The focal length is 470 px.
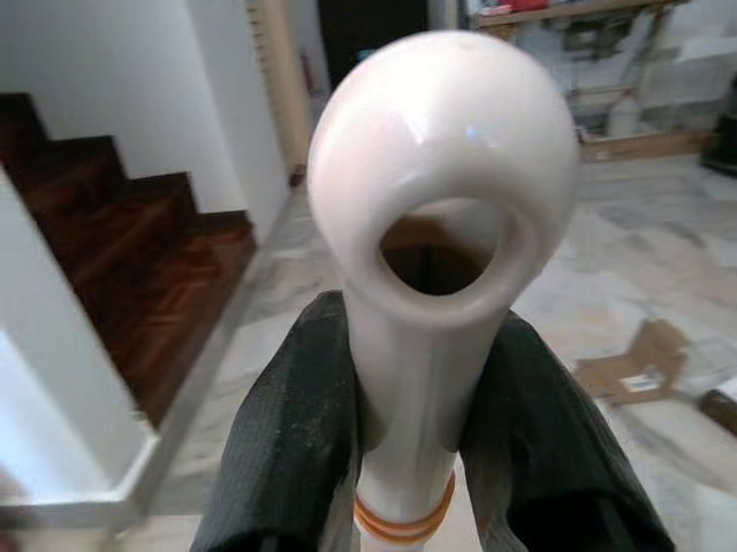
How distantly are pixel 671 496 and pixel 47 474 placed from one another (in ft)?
3.728

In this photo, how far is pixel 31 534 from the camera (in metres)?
0.928

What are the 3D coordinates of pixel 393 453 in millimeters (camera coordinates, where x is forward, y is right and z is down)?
(79, 3, 31)

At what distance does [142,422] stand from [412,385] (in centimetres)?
105.4

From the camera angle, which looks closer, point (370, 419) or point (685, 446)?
point (370, 419)

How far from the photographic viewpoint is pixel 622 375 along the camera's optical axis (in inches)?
41.57

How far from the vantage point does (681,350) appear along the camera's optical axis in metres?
0.953

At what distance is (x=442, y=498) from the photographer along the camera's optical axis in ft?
0.335

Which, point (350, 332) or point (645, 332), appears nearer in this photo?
point (350, 332)

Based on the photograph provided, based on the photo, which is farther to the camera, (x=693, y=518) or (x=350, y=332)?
(x=693, y=518)

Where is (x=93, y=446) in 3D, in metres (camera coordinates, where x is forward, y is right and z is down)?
(0.841, -0.504, 0.316)

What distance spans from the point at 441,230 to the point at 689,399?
3.805 feet

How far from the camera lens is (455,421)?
0.077 m

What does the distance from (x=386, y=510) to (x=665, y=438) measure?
3.405 ft

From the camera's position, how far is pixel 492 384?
0.243 feet

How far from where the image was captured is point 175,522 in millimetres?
907

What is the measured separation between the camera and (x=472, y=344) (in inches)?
2.50
